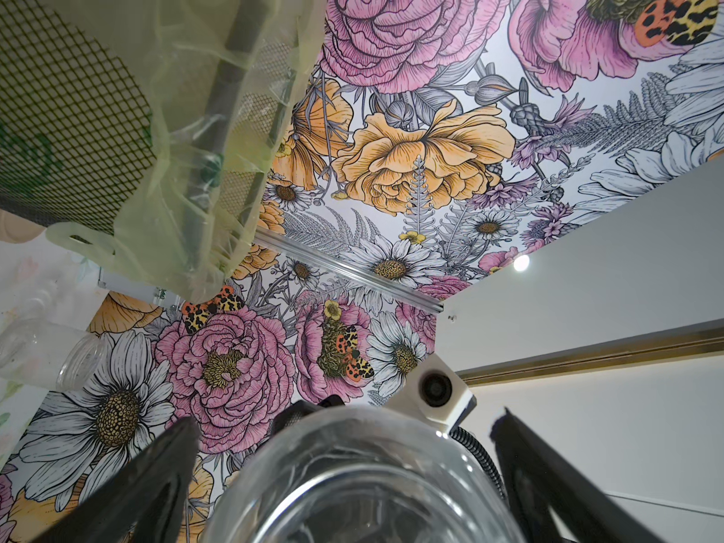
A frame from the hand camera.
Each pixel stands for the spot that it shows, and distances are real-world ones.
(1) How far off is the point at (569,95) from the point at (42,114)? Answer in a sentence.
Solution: From the point at (42,114) to the point at (569,95) it is 61.2 cm.
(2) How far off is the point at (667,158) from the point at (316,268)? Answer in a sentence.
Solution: From the point at (316,268) to the point at (667,158) it is 84.1 cm.
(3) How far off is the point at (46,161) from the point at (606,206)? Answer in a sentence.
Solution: From the point at (606,206) to the point at (46,161) it is 84.6 cm.
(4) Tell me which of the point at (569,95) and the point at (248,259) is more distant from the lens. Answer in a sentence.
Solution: In this photo, of the point at (569,95) and the point at (248,259), the more distant one is the point at (248,259).
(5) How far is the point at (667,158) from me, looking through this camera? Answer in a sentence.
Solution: By my estimate, the point at (667,158) is 54.8 cm from the camera.
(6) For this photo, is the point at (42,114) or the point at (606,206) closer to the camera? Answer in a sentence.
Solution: The point at (42,114) and the point at (606,206) differ in depth, and the closer of them is the point at (42,114).
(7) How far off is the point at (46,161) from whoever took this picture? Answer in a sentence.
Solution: The scene depth at the point at (46,161) is 12.8 cm.
